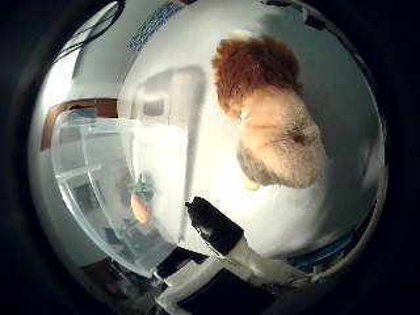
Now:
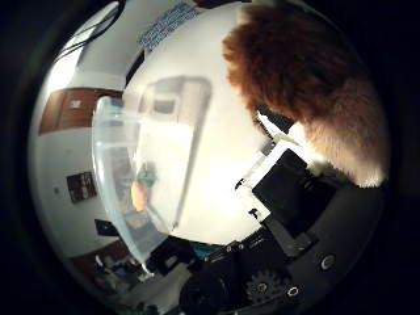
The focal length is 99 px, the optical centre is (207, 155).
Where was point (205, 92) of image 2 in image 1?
[198, 84]
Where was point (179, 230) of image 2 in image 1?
[185, 242]
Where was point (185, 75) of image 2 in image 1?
[173, 68]
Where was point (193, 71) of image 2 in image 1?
[181, 62]
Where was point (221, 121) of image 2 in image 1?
[220, 117]
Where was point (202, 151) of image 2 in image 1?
[201, 157]
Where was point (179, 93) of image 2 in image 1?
[167, 90]
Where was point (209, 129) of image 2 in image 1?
[206, 128]
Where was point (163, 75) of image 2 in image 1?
[151, 73]
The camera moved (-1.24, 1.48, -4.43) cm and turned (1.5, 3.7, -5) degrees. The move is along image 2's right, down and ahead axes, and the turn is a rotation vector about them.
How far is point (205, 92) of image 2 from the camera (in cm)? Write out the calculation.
In image 1: (198, 84)
Lens distortion: too large to triangulate
Estimated depth ≈ 19.6 cm
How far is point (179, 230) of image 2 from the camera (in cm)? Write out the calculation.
In image 1: (185, 242)
Lens distortion: too large to triangulate
Estimated depth ≈ 31.0 cm
